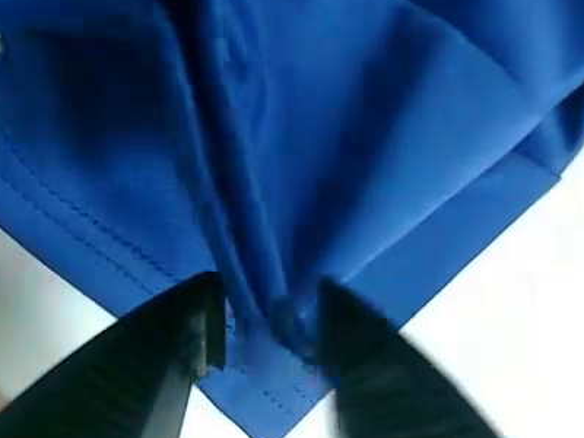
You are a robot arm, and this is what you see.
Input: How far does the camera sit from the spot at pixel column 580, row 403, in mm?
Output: 194 millimeters.
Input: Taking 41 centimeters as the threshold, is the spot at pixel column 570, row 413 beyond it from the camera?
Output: Nope.
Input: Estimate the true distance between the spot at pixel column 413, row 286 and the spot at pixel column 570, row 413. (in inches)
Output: 2.5 inches.
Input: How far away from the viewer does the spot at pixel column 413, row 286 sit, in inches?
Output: 6.9 inches.
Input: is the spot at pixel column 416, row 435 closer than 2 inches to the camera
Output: Nope.
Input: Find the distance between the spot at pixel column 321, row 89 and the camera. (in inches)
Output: 6.1 inches.
